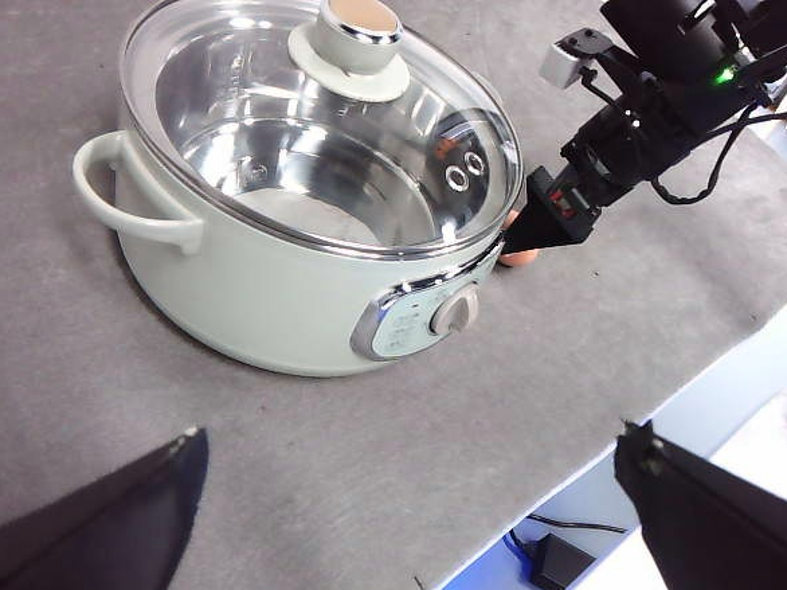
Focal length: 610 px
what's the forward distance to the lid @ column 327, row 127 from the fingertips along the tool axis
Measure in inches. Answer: 14.0 inches.
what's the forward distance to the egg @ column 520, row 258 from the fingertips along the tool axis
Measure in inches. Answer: 16.1 inches.
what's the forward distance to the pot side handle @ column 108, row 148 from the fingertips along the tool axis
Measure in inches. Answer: 8.0 inches.
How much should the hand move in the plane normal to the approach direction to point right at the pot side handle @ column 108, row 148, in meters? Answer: 0.154 meters to the left; 0.046 meters up.
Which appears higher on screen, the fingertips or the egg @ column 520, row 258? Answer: The egg @ column 520, row 258.
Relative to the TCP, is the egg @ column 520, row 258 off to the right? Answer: Yes.
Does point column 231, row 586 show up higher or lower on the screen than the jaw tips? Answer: Lower.
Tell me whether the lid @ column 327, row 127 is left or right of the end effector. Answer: Left.
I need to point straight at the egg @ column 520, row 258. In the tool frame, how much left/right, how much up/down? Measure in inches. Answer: 3.6 inches to the right; 2.5 inches down.
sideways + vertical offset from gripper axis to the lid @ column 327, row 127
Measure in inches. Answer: 2.6 inches to the left; 2.0 inches up.
